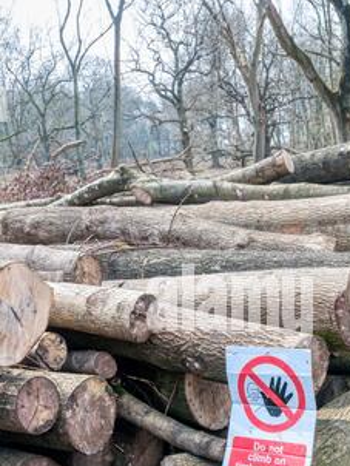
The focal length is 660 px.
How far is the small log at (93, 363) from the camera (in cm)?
352.9
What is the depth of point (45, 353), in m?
3.52
